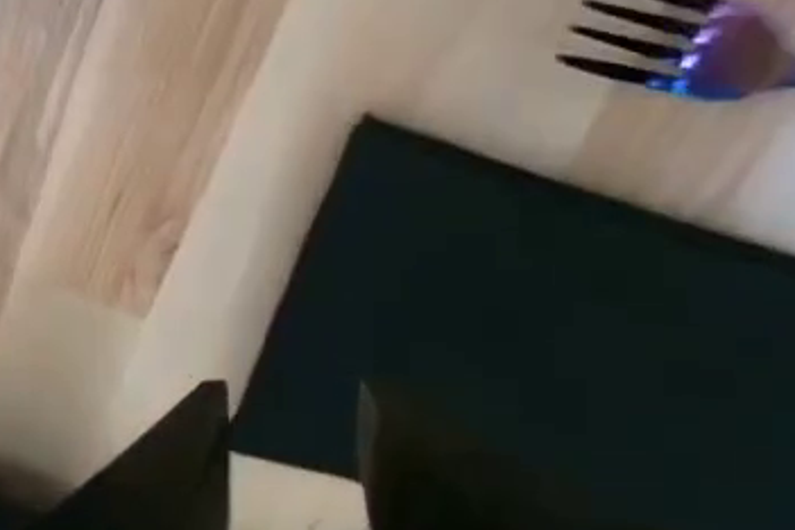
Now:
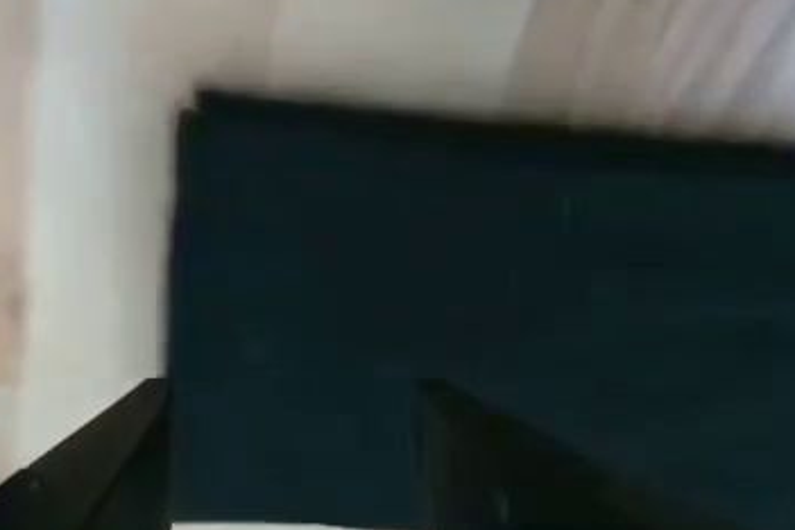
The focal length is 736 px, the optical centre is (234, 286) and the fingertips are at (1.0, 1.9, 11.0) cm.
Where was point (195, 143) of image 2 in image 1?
[353, 155]
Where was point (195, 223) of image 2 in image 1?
[333, 212]
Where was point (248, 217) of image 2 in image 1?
[378, 215]
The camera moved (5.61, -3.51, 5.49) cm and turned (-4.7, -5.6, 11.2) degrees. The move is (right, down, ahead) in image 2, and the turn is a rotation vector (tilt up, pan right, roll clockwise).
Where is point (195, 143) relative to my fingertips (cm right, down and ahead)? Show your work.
Match in image 1: (353, 155)
Lens distortion: small
With the camera's turn undone = (353, 155) rotated by (4.7, 5.6, -11.2) degrees = (396, 60)
Disparity in x = 396 − 195 = 201 px
Pixels from centre = 396 − 234 = 162 px
Depth = (focal length × move right − pixels from centre × move ahead) ÷ disparity = (736 × 5.61 − 162 × 5.49) ÷ 201 = (4128.96 − 889.38) ÷ 201 = 3239.58 ÷ 201 = 16.1 cm
Right of the camera = (x − centre x) × depth ÷ focal length = (195 − 234) × 16.1 ÷ 736 = -0.9 cm
Down from the camera = (y − centre y) × depth ÷ focal length = (143 − 286) × 16.1 ÷ 736 = -3.1 cm
From the fingertips = (right, down, depth) − fingertips = (-0.9, -3.1, 16.1) − (1.0, 1.9, 11.0) = (-1.9, -5.0, 5.1) cm
Would the fingertips close on that exact spot? no
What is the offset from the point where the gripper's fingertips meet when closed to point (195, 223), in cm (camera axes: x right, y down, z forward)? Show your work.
Match in image 1: (333, 212)
Lens distortion: small
With the camera's turn undone = (333, 212) rotated by (4.7, 5.6, -11.2) degrees = (386, 123)
Disparity in x = 386 − 195 = 191 px
Pixels from centre = 386 − 234 = 152 px
Depth = (focal length × move right − pixels from centre × move ahead) ÷ disparity = (736 × 5.61 − 152 × 5.49) ÷ 191 = (4128.96 − 834.48) ÷ 191 = 3294.48 ÷ 191 = 17.2 cm
Right of the camera = (x − centre x) × depth ÷ focal length = (195 − 234) × 17.2 ÷ 736 = -0.9 cm
Down from the camera = (y − centre y) × depth ÷ focal length = (223 − 286) × 17.2 ÷ 736 = -1.5 cm
From the fingertips = (right, down, depth) − fingertips = (-0.9, -1.5, 17.2) − (1.0, 1.9, 11.0) = (-1.9, -3.4, 6.2) cm
Would the fingertips close on that exact spot? no
